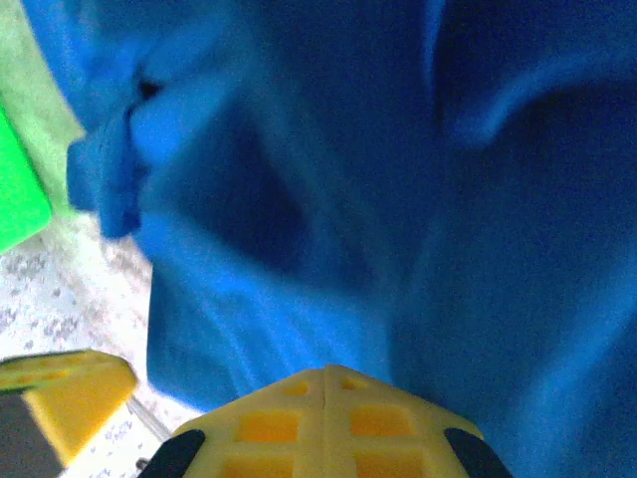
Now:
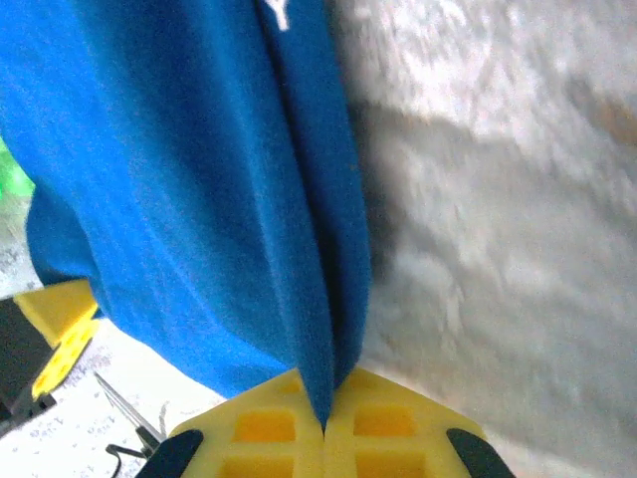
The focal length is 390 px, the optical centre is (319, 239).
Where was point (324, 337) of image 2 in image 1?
moved
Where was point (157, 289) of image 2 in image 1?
hidden
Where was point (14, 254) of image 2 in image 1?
[43, 262]
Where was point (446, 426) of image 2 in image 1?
on the gripper
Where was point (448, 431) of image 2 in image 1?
on the gripper
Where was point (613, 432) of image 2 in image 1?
out of view
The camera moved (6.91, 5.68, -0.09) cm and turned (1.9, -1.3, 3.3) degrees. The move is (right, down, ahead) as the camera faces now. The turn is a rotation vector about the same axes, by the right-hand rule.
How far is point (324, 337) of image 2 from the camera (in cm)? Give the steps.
In image 1: it moved, so can't triangulate
Depth by eye ≈ 7.9 cm
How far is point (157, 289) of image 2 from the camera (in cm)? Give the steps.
In image 1: hidden, so can't triangulate
Depth by eye ≈ 15.8 cm
